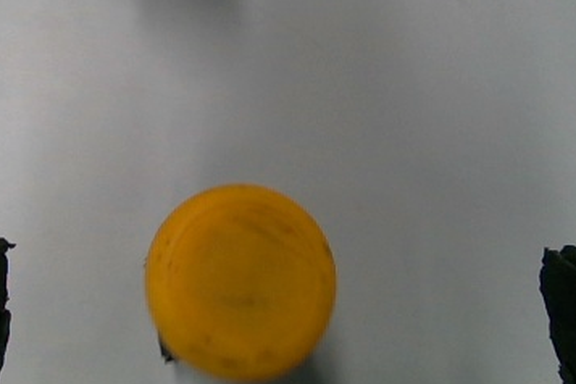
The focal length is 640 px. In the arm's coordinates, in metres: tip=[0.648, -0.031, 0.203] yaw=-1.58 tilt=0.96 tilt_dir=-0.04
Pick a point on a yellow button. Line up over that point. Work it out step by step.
Yellow button: pixel (241, 281)
Spot straight below the gripper: (249, 286)
Offset right in the image: about -0.002 m
Offset up in the image: about 0.001 m
Image right, in the arm's axes = (cos(yaw), sin(yaw)) = (cos(-1.58), sin(-1.58)) = (-0.009, -1.000)
Image up, in the arm's axes = (-sin(yaw), cos(yaw)) = (1.000, -0.009)
Move = offset right * image right + offset up * image up = -0.002 * (-0.009, -1.000) + 0.001 * (1.000, -0.009) = (0.001, 0.002) m
New position = tip + move = (0.648, -0.031) + (0.001, 0.002) = (0.649, -0.029) m
Distance to move = sqrt(0.001^2 + 0.002^2) = 0.002 m
Lined up already (within 0.02 m)? 0.002 < 0.02, so yes
